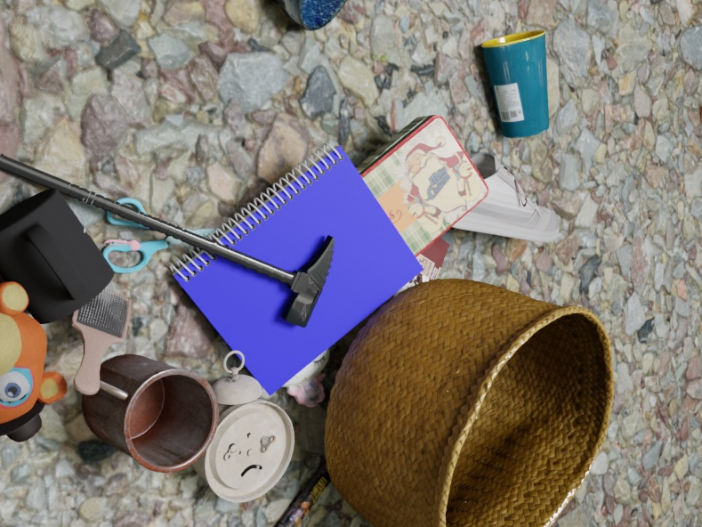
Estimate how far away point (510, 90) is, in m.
0.993
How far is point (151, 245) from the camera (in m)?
0.788
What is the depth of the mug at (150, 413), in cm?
73.1
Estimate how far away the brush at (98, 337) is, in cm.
70.2
